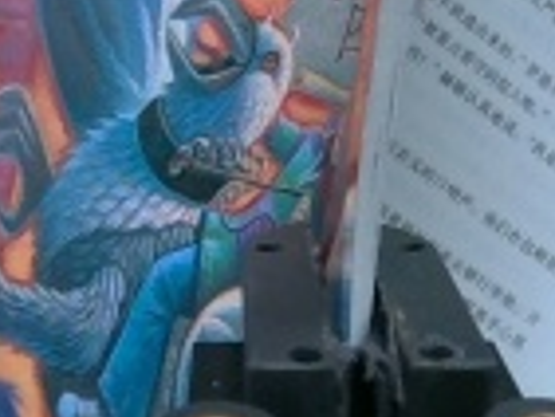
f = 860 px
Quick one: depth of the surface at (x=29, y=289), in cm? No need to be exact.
About 16 cm

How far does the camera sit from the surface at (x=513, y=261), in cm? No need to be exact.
About 13 cm

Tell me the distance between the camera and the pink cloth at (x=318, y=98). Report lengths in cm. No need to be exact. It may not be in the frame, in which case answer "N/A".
N/A

